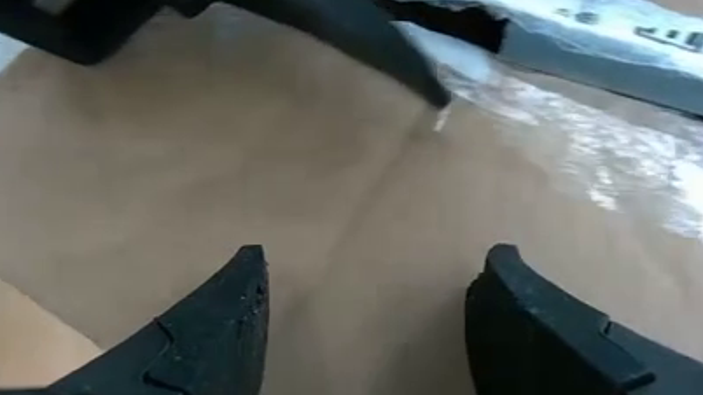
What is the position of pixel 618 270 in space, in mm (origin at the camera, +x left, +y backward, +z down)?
(-52, -115, 14)

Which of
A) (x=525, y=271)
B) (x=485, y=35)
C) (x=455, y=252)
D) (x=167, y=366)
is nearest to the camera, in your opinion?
(x=167, y=366)

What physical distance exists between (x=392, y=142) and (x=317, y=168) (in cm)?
1.9

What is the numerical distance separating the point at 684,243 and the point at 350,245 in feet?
0.220

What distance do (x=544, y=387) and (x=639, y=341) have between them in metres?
0.013

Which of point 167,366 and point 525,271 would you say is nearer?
point 167,366

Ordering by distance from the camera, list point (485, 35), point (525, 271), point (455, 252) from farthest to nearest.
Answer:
1. point (485, 35)
2. point (455, 252)
3. point (525, 271)

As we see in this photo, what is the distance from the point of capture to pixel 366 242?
0.125 meters

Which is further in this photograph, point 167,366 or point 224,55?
point 224,55

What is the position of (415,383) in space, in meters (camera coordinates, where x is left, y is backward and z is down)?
(-0.012, -0.110, 0.035)

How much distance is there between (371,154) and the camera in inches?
5.42

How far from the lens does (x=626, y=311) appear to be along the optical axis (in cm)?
11.1

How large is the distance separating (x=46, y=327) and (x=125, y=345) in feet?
0.699

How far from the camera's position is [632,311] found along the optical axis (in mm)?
111

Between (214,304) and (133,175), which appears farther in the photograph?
(133,175)

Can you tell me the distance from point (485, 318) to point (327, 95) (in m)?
0.075

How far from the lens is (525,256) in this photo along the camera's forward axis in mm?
120

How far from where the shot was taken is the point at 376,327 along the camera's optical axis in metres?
0.116

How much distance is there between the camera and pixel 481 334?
3.90 inches

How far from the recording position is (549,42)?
14.9cm

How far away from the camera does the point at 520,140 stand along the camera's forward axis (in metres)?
0.136

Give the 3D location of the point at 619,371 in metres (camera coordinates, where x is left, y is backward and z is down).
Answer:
(-0.029, -0.065, 0.019)
